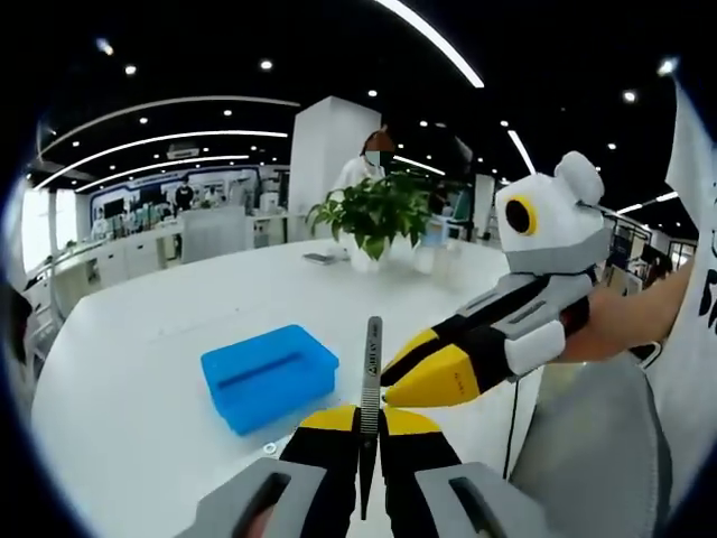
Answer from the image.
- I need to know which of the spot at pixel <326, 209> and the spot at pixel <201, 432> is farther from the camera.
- the spot at pixel <326, 209>
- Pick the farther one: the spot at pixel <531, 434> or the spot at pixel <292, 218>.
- the spot at pixel <292, 218>
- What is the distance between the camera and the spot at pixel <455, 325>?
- 14.1 centimetres
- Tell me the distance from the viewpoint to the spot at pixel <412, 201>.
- 68.7 centimetres
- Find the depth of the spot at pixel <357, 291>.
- 64.2 centimetres
